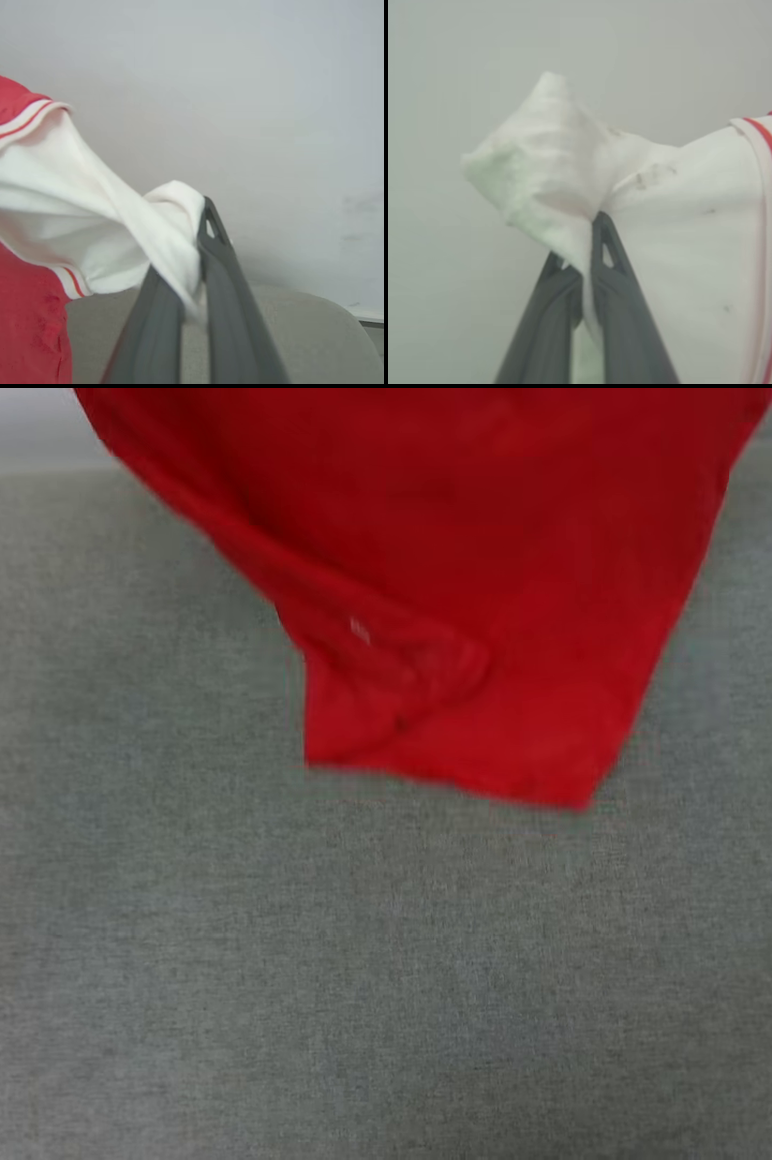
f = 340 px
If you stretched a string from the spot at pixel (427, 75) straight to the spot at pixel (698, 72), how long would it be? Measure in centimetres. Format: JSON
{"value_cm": 28.7}

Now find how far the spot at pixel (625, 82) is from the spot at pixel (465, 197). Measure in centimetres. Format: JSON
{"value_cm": 22.0}

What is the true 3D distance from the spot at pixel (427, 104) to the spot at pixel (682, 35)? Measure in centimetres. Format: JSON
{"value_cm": 28.0}

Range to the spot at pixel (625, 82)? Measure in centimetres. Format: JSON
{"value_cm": 36.8}

